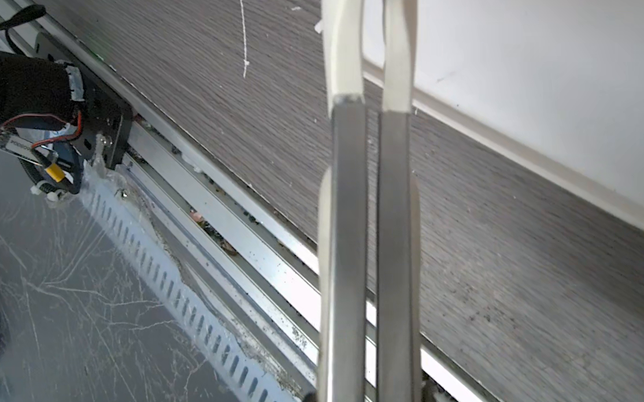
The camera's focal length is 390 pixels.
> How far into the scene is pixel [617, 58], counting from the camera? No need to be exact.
I'd say 6 in.
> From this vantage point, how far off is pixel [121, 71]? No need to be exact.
Roughly 15 in from the viewpoint.
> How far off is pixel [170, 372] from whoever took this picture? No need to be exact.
The depth is 14 in.
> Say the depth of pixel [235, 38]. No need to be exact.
Estimated at 11 in.
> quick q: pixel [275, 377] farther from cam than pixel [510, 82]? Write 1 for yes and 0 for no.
1
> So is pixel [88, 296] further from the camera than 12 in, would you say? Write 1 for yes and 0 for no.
1
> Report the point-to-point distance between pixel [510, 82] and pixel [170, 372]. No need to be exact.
Somewhere around 13 in.
